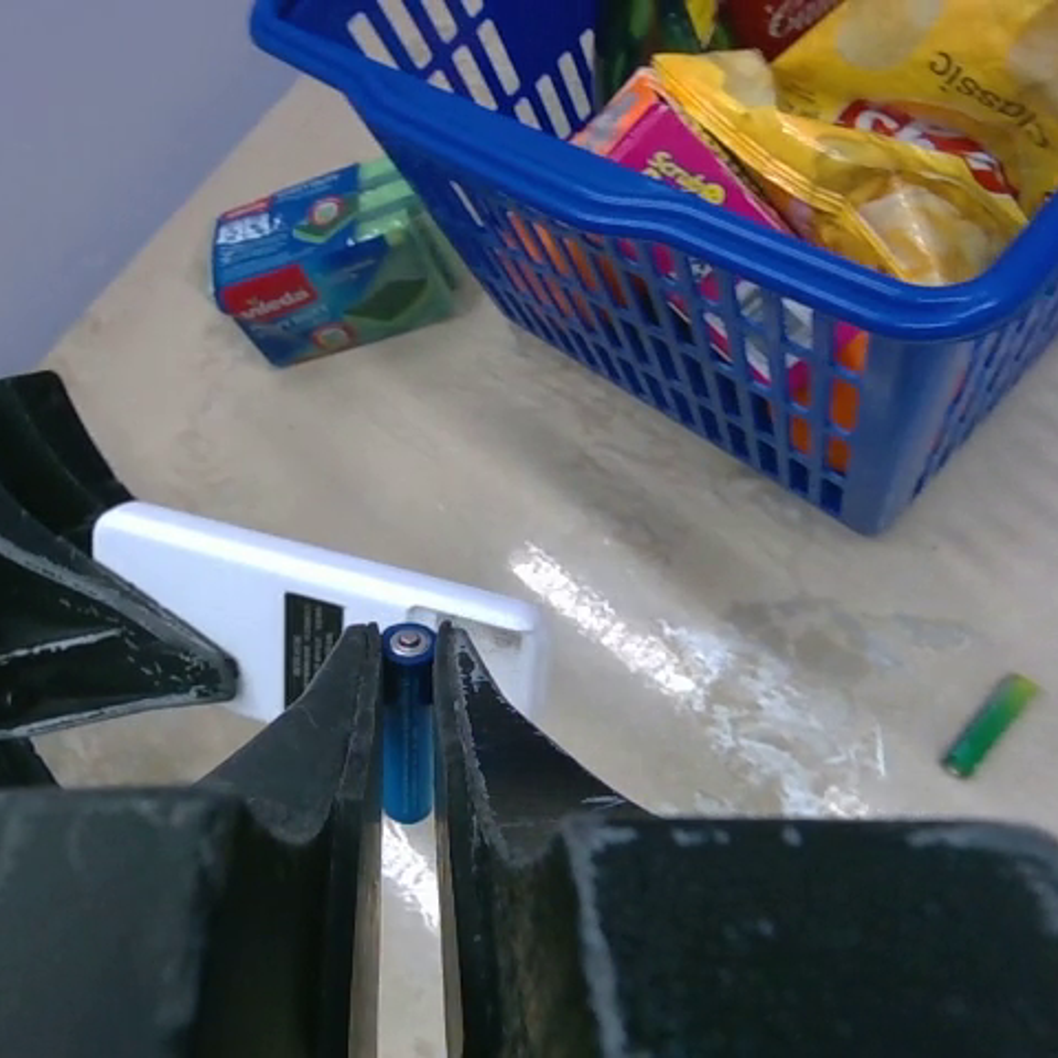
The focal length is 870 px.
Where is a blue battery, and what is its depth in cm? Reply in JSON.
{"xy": [406, 717], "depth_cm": 13.3}
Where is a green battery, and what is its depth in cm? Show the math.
Pixel: (988, 724)
Edges: (952, 772), (1025, 678)
Span in pixels = √((1025 - 952)² + (772 - 678)²) = 119 px
Actual span ≈ 4.4 cm
Depth = focal length × actual span / span in pixels = 870 × 4.4 / 119 = 32.2 cm
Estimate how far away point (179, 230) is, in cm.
62.8
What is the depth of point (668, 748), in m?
0.360
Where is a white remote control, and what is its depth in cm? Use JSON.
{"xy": [214, 591], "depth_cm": 23.3}
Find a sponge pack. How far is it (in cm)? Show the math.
Pixel: (325, 254)
Edges: (301, 183), (355, 344)
Span in pixels = √((355 - 301)² + (344 - 183)²) = 170 px
Actual span ≈ 9.2 cm
Depth = focal length × actual span / span in pixels = 870 × 9.2 / 170 = 47.1 cm
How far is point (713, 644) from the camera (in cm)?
37.0
